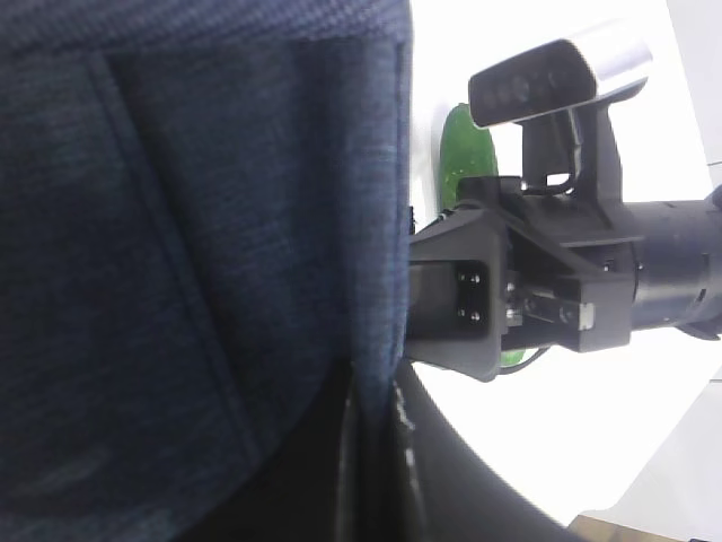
Q1. Tell me how far into the scene the point at (420, 121) sits, measured from the camera. (in centimeters) Just the number.
A1. 40.5

Q2. From the viewpoint of this shot, is the point at (431, 495) under 5 centimetres away? (yes/no)
A2. no

Q3. What's the distance from my viewpoint to the point at (425, 486)? (in centimeters) Just the number.
A3. 7.2

Q4. What's the camera depth reading for the point at (340, 477)? (in centimeters) Just the number.
A4. 7.4

